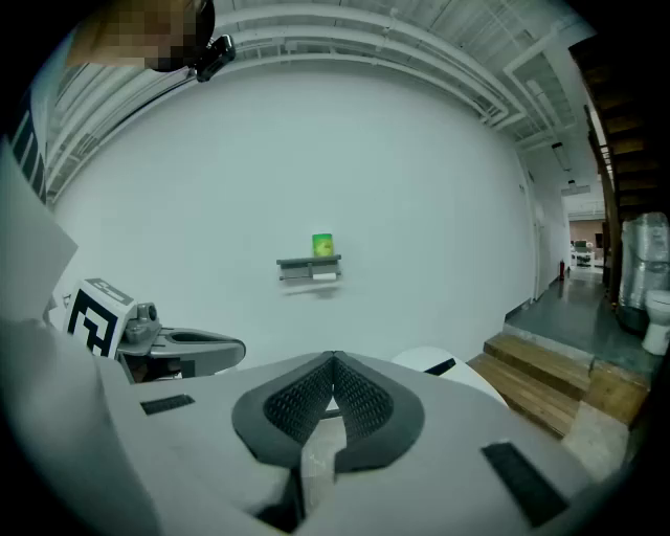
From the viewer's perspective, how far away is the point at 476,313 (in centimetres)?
100.4

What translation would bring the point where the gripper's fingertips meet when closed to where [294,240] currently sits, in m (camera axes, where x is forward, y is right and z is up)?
(0.651, -0.197, 0.193)

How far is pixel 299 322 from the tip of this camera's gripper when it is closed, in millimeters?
737

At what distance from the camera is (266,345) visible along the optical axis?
75.9 centimetres

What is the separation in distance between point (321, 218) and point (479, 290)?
131.5cm

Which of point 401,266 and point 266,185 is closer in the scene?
point 266,185

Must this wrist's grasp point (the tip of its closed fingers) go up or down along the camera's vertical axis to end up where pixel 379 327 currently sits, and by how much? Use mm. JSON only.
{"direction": "down", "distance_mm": 285}

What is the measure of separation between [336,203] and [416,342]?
3.225 feet

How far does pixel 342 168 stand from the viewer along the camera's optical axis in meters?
0.78

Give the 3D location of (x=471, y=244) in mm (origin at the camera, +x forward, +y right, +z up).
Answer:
(954, 1008, 180)

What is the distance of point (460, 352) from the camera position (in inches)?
39.13

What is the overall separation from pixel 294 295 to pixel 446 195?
1.17 metres

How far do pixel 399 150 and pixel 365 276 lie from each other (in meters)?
0.83

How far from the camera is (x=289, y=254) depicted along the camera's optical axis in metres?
0.76

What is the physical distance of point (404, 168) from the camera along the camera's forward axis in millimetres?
835

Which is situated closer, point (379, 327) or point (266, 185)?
point (266, 185)

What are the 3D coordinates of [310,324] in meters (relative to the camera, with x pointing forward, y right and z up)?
(0.793, -0.134, -0.290)

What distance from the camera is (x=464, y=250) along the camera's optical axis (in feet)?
3.09

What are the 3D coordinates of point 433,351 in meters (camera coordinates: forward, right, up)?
(0.799, 0.591, -0.499)

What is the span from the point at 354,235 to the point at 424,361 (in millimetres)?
795

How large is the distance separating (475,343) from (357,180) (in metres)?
1.60

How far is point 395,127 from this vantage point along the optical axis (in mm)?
813

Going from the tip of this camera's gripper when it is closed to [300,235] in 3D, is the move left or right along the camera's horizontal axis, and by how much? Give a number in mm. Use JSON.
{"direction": "left", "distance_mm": 167}

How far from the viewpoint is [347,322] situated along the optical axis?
32.48 inches
